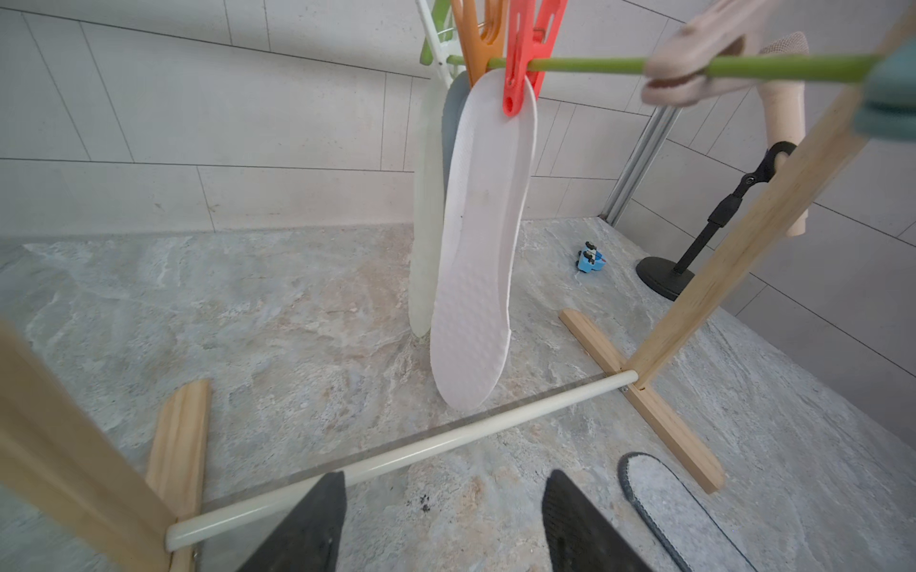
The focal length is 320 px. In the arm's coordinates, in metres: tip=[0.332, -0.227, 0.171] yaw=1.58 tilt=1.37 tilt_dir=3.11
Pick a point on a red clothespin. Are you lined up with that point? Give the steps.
Red clothespin: at (532, 36)
Where the gripper would land, going straight down: below the image
Error right in the image ≈ 0.018 m
Error up in the image ≈ 0.121 m
Image right, in the arm's axes = (cos(yaw), sin(yaw)) = (cos(1.58), sin(1.58)) = (-0.009, 1.000)
Image up, in the arm's axes = (-sin(yaw), cos(yaw)) = (-1.000, -0.009)
Move = error right × image right + error up × image up = 0.018 × (-0.009, 1.000) + 0.121 × (-1.000, -0.009) = (-0.121, 0.017) m
New position = tip + move = (0.332, -0.227) + (-0.121, 0.017) = (0.211, -0.210) m
Distance to move = √((-0.121)² + 0.017²) = 0.122 m
Lined up (within 0.02 m)? 0.122 ≥ 0.02, so no
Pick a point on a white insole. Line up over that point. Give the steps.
White insole: at (494, 141)
Where the gripper would land, going straight down: below the image
Error right in the image ≈ 0.015 m
Error up in the image ≈ 0.132 m
Image right, in the arm's axes = (cos(yaw), sin(yaw)) = (cos(1.58), sin(1.58)) = (-0.009, 1.000)
Image up, in the arm's axes = (-sin(yaw), cos(yaw)) = (-1.000, -0.009)
Move = error right × image right + error up × image up = 0.015 × (-0.009, 1.000) + 0.132 × (-1.000, -0.009) = (-0.132, 0.014) m
New position = tip + move = (0.332, -0.227) + (-0.132, 0.014) = (0.200, -0.213) m
Distance to move = √((-0.132)² + 0.014²) = 0.133 m
Lined up already (within 0.02 m)? 0.133 ≥ 0.02, so no
